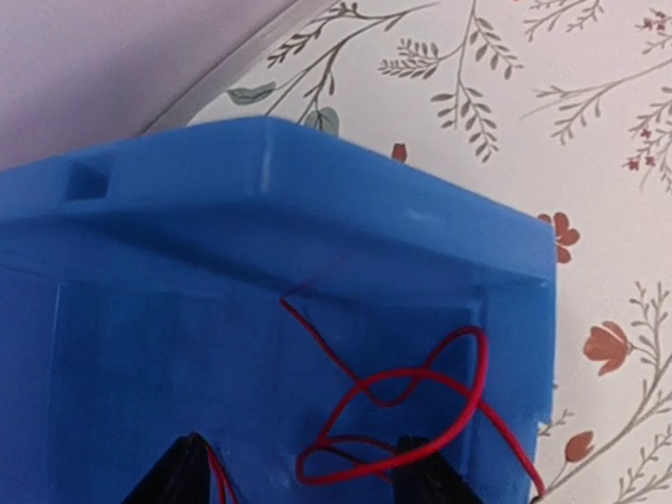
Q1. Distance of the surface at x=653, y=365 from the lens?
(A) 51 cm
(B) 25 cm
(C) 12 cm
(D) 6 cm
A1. C

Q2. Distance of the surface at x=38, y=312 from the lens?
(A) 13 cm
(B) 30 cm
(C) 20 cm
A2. C

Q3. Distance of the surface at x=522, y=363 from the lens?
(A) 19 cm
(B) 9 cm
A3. B

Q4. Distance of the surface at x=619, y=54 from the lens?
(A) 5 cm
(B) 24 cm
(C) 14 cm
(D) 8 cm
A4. C

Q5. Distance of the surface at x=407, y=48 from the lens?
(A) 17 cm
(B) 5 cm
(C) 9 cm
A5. A

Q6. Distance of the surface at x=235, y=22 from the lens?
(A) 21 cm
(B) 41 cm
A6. A

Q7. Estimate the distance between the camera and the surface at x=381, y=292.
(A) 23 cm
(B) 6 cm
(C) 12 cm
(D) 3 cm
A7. C

